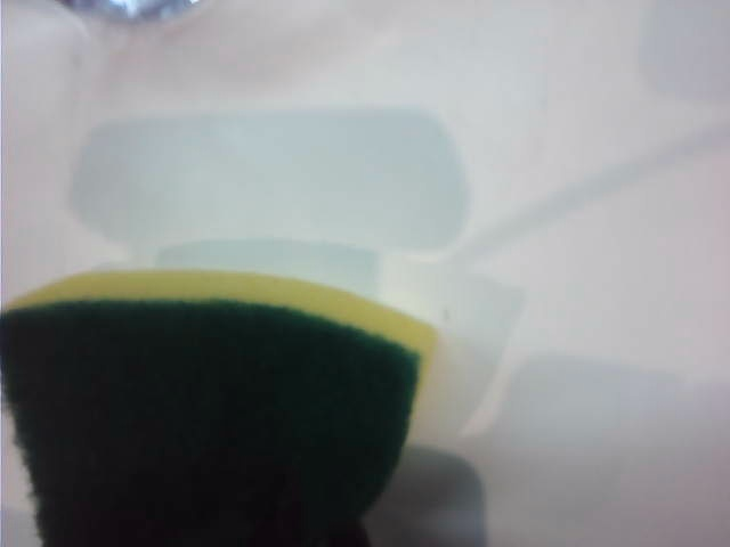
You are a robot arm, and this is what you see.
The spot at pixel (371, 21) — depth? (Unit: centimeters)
Looks like 10.1 cm.
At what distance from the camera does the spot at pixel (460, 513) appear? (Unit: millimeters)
Roughly 100 mm.
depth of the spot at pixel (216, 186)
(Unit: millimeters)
Looks like 111 mm.
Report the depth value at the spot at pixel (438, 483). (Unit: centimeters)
I'd estimate 10.1 cm.
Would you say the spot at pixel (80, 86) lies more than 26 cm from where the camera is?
No
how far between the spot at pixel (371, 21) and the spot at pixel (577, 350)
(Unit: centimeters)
7.3 cm
